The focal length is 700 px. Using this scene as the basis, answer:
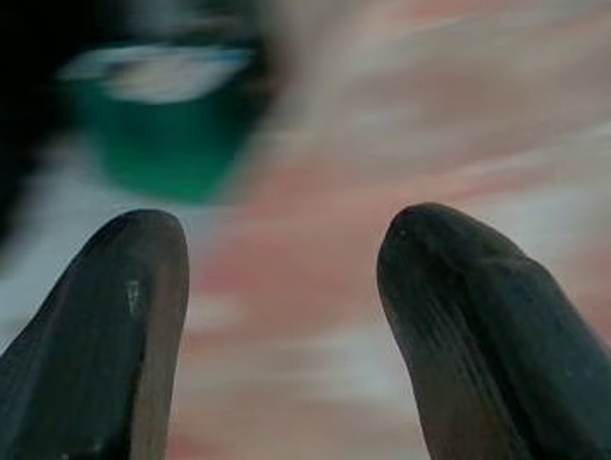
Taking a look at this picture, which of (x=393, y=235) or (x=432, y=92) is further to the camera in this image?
(x=432, y=92)

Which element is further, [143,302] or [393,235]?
[393,235]

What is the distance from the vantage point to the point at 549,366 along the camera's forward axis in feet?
0.22

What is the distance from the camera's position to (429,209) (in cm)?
9.8

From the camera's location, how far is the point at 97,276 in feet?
0.24

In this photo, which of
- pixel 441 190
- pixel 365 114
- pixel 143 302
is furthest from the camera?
pixel 365 114

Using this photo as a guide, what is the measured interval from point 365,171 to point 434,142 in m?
0.04

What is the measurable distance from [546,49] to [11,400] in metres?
0.35

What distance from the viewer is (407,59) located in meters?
0.37

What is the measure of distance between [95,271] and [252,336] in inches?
6.23

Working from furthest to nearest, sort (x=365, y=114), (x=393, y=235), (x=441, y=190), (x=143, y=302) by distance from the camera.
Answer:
1. (x=365, y=114)
2. (x=441, y=190)
3. (x=393, y=235)
4. (x=143, y=302)

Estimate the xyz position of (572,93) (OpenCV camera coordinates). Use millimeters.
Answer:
(120, -62, 325)

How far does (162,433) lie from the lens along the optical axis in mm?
80

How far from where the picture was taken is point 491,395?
0.07m

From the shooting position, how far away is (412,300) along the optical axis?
9.1cm

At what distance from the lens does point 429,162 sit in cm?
29.7

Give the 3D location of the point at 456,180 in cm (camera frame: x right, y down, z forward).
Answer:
(6.0, -2.0, 28.5)

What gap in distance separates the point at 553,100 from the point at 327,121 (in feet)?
0.33

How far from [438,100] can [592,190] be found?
92 mm

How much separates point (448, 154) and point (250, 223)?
3.52 inches

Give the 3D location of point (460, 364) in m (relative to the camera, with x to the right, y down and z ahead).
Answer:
(0.016, 0.014, 0.075)

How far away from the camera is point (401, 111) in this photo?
1.094 feet

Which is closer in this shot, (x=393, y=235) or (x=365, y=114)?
(x=393, y=235)
